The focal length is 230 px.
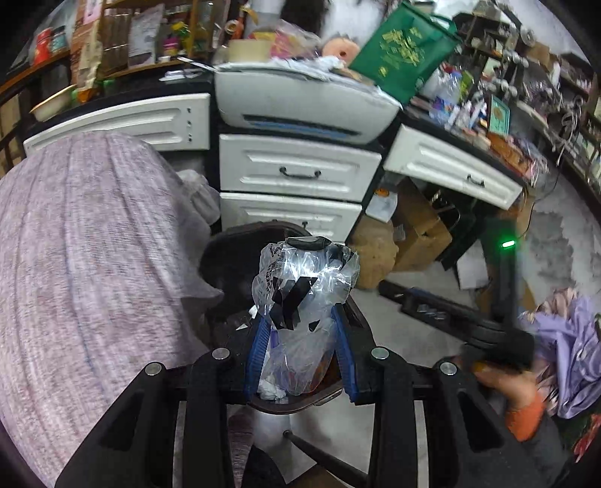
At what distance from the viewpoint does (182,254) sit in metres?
0.160

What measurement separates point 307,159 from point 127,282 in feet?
1.746

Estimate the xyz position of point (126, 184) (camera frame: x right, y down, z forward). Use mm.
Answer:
(-185, -72, 183)

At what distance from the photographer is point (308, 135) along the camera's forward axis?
519mm

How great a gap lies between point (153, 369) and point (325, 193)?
646 mm

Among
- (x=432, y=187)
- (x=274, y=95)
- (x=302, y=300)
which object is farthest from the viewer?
(x=432, y=187)

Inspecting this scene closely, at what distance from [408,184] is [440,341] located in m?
0.792

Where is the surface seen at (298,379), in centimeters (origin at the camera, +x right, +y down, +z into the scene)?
(-0.2, 7.9, 12.7)

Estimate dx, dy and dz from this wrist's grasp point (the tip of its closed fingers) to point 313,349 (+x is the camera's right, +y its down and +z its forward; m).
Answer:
(0.008, 0.025, 0.002)

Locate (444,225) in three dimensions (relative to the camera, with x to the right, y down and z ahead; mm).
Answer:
(734, -136, 1014)

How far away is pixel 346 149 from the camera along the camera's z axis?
0.549 metres

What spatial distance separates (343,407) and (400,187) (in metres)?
1.012

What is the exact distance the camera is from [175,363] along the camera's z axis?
0.349 ft

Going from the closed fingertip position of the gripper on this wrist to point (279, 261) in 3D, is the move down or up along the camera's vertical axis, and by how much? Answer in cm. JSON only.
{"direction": "up", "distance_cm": 3.1}

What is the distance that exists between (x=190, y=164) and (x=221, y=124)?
0.508 feet

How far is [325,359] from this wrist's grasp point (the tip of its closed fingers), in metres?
0.039

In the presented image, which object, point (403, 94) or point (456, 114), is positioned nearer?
point (403, 94)

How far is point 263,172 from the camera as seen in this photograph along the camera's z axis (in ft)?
1.915

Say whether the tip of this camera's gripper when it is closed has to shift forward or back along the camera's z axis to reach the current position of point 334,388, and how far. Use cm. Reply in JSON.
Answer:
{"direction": "forward", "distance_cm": 12.7}

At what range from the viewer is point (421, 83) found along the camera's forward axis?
467 millimetres

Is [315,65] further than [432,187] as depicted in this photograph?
No

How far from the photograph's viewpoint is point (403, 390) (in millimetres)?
57

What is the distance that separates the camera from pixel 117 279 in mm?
125

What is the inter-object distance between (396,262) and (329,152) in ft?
2.338

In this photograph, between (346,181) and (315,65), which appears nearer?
(315,65)

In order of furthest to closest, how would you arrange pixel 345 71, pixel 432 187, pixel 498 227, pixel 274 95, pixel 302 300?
1. pixel 432 187
2. pixel 345 71
3. pixel 274 95
4. pixel 498 227
5. pixel 302 300

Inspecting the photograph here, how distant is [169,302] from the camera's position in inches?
4.96
